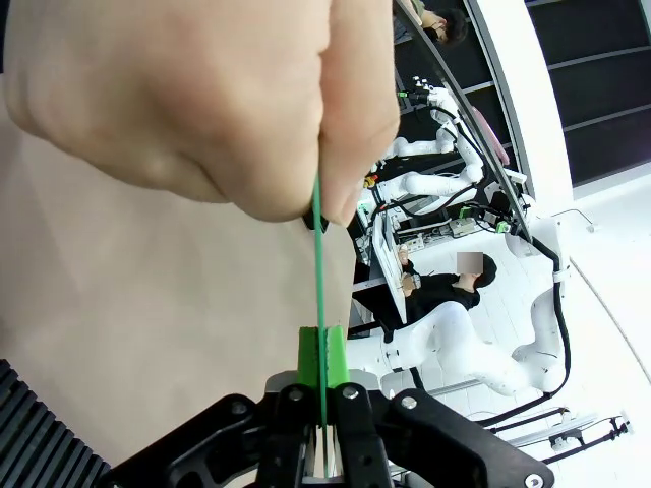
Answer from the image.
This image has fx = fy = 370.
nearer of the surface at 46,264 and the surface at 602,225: The surface at 46,264.
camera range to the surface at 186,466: 7.7 cm.
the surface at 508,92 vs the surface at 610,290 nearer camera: The surface at 610,290.
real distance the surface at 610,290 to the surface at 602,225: 117.2 cm.
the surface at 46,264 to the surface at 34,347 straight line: 5.7 cm.
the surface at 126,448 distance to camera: 20.7 cm.
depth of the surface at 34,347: 17.0 cm.
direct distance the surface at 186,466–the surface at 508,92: 485.4 cm.
